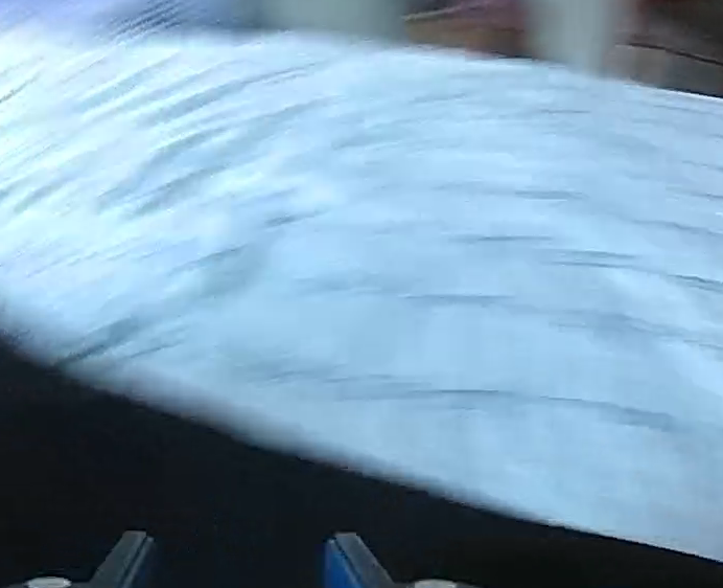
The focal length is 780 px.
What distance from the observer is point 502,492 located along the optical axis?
0.250 metres

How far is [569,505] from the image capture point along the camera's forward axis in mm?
246

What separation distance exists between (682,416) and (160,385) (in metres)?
0.206

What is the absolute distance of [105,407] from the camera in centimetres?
26.3

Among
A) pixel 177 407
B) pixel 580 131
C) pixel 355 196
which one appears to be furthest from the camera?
pixel 580 131

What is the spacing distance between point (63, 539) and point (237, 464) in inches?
2.44

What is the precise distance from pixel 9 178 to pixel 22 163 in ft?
0.072

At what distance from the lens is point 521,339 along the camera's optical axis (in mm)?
326

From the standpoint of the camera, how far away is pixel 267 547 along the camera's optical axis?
216 millimetres

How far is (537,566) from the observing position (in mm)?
206

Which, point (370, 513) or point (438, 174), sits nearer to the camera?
point (370, 513)

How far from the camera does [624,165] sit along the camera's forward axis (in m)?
0.509

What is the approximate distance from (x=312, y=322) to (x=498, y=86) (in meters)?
0.395

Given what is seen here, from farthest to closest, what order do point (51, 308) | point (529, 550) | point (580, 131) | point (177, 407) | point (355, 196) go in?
point (580, 131) > point (355, 196) > point (51, 308) > point (177, 407) > point (529, 550)

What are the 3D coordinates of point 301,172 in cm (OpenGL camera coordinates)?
(-3.5, 7.4, -46.9)

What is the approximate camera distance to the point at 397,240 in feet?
1.309

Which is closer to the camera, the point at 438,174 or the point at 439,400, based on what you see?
the point at 439,400

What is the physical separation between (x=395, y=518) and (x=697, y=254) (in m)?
0.264

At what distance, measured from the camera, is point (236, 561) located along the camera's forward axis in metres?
0.210

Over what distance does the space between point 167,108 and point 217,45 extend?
0.205m

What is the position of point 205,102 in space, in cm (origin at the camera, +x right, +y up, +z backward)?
(-11.7, 15.1, -58.5)

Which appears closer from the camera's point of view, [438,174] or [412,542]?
[412,542]

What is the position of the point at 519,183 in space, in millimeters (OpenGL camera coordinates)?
(98, 68, -470)
